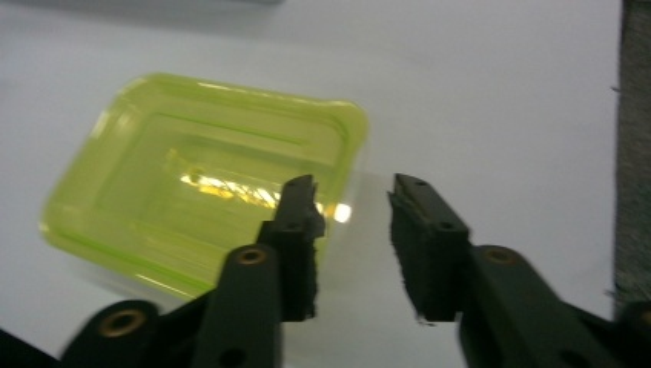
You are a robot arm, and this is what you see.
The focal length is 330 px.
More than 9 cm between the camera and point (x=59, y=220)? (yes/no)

Yes

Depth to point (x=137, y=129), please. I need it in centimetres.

20.0 cm

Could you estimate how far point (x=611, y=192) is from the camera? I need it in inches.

7.1 in

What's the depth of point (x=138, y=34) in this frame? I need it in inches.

11.8 in

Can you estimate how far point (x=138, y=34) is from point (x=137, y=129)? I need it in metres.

0.153 m

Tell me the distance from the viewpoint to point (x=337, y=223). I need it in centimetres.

19.8 cm

